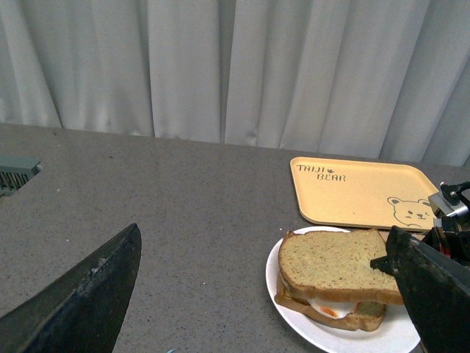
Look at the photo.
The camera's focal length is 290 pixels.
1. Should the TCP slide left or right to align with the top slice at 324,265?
right
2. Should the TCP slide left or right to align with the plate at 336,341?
right
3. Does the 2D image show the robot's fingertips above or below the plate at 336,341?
above
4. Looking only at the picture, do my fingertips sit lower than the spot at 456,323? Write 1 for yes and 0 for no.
0
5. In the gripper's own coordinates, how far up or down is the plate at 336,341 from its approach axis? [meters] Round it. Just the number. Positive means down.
0.25
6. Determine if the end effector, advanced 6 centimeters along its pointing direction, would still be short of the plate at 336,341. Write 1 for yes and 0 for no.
1
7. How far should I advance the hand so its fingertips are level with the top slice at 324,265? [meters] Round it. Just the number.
0.17
